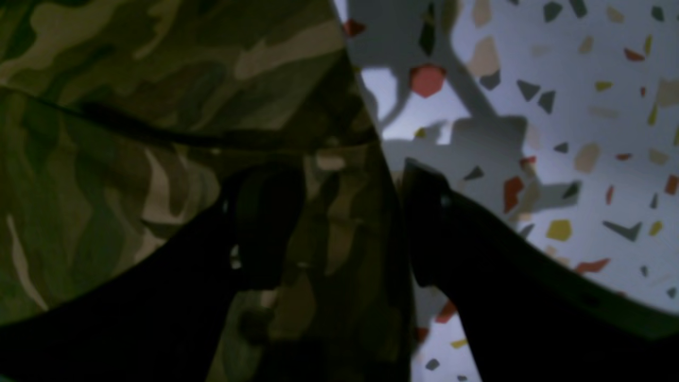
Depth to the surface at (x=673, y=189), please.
142 mm
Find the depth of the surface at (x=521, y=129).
131 mm
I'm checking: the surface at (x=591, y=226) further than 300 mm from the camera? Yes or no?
no
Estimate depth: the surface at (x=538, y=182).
136 mm
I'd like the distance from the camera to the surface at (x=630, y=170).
140 mm
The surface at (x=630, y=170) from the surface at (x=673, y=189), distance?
26 mm
